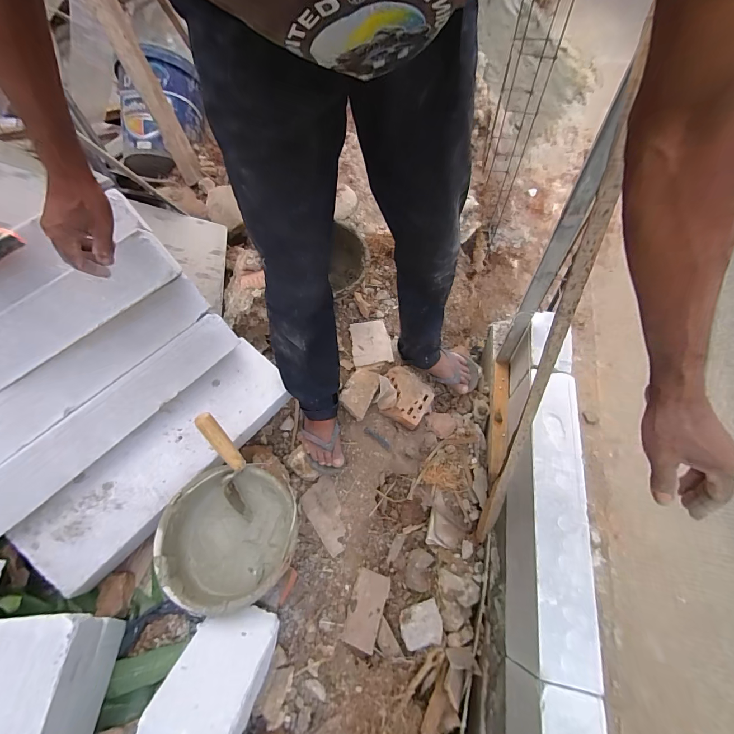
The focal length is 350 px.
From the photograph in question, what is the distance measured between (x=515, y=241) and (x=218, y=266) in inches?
70.00

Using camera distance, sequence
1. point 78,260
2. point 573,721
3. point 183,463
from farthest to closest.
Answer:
1. point 183,463
2. point 573,721
3. point 78,260

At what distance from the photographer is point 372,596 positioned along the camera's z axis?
0.789 m

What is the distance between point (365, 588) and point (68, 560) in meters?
0.588

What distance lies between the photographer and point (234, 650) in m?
0.564

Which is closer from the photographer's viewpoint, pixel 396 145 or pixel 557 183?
pixel 396 145

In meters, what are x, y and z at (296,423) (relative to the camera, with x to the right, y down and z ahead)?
(-0.196, 0.157, 0.971)

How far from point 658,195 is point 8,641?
95.9 centimetres

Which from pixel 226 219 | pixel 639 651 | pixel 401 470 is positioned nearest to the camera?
pixel 401 470

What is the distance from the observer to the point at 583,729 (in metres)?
0.528

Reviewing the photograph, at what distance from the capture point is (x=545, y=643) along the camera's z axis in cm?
59.2

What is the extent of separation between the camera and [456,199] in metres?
0.602

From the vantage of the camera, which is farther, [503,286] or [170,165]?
[503,286]

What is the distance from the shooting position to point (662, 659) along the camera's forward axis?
4.133 feet

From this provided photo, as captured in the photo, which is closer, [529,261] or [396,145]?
[396,145]

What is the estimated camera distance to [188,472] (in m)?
0.769

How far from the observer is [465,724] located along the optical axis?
703 millimetres

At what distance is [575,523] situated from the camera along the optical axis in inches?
26.26

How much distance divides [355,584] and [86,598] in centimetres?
53.6

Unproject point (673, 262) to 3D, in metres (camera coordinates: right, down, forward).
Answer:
(0.283, -0.097, 0.323)

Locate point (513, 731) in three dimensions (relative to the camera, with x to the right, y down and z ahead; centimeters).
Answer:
(26.6, 66.0, 63.5)

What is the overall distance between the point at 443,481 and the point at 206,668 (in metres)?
0.627

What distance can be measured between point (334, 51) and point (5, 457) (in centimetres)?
80.2
